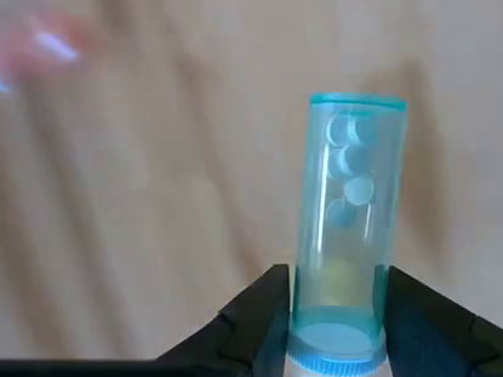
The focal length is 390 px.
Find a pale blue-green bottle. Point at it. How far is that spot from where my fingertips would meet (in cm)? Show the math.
Where the fingertips would meet: at (340, 285), depth ≈ 11.0 cm
Pale blue-green bottle: at (356, 129), depth ≈ 9.1 cm
Forward = object depth − fingertip depth = 9.1 − 11.0 = -1.9 cm
Right of the fingertips ≈ 0.2 cm
Down from the fingertips ≈ -3.9 cm
Distance = √(forward² + right² + down²) = √((-1.9)² + 0.2² + (-3.9)²) = 4.3 cm
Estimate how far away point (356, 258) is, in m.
0.094
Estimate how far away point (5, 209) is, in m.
0.255
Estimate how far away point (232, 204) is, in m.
0.220
